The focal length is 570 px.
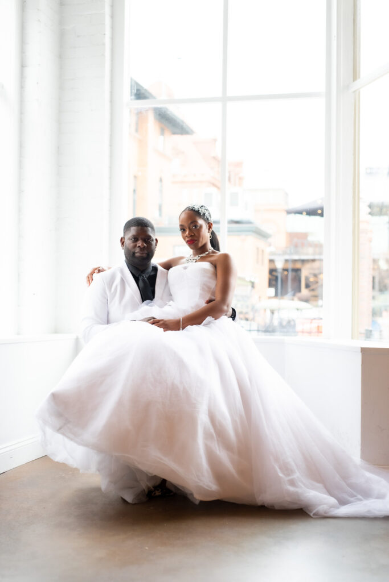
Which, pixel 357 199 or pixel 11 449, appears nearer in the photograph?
pixel 11 449

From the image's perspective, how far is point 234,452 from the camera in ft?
8.46

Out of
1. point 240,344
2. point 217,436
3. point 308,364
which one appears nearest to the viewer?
point 217,436

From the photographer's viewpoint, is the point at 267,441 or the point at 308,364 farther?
the point at 308,364

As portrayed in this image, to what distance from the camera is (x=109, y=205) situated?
441 centimetres

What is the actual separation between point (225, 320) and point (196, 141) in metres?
1.86

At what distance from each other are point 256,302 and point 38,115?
2.11m

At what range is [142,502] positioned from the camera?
2732 mm

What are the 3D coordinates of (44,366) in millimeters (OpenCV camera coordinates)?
(-996, 506, 3783)

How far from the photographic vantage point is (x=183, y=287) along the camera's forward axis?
3246 millimetres

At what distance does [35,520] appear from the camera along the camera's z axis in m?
2.46

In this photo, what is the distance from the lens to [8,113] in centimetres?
397

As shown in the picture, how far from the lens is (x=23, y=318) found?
4.01 meters

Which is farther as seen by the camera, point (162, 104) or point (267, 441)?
point (162, 104)

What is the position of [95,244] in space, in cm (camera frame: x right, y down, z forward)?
(-74, -35, 427)

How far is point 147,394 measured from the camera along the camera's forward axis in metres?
2.40

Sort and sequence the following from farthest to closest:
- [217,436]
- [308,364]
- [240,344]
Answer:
[308,364] > [240,344] > [217,436]

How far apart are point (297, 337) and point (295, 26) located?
7.69 feet

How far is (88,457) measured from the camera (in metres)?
2.71

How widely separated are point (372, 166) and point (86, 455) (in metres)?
2.69

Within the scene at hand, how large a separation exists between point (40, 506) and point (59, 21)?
3524mm

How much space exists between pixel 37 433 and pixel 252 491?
1707 mm

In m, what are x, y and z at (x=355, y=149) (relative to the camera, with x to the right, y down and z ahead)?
(1.15, -1.02, 4.07)
